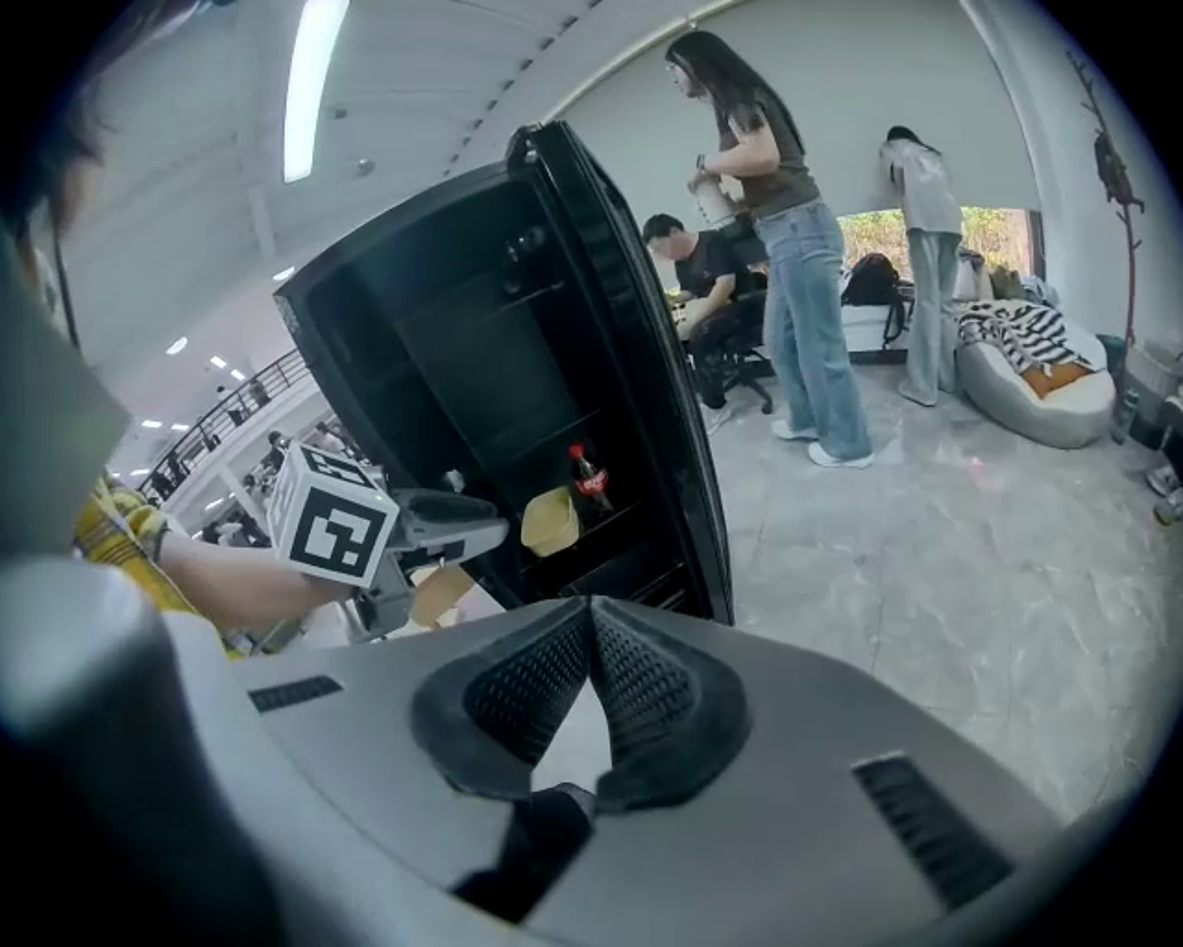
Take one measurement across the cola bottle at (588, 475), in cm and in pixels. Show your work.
Actual size ≈ 11.7 cm
Opposite edges: (570, 455), (609, 499)
Apparent size = sqrt((609 - 570)^2 + (499 - 455)^2) = 59 px
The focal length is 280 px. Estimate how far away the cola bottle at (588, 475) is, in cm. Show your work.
Depth = focal length * actual size / apparent size = 280 * 11.7 / 59 = 55.5 cm
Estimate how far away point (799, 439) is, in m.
1.121
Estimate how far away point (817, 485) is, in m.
0.889
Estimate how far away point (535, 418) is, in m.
0.628
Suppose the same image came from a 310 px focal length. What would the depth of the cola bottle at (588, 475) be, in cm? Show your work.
Depth = focal length * actual size / apparent size = 310 * 11.7 / 59 = 61.5 cm
